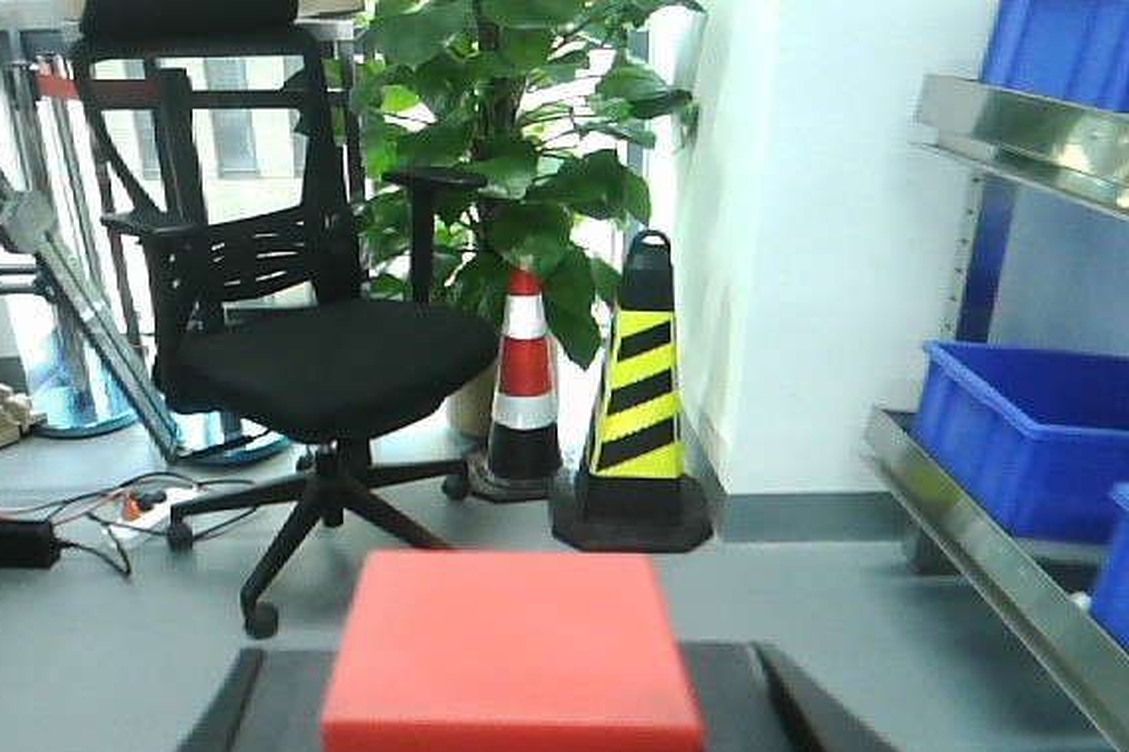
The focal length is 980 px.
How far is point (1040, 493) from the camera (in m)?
1.29
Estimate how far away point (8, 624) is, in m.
1.80
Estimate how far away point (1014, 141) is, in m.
1.29
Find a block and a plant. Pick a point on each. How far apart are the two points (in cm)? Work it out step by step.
Block: at (514, 723), depth ≈ 7.9 cm
Plant: at (518, 90), depth ≈ 209.1 cm
Gap in the image plane ≈ 77.1 cm
Depth gap = 209.1 - 7.9 = 201.2 cm
Distance = √(gap in the image plane² + depth gap²) = √(77.1² + 201.2²) = 215.5 cm
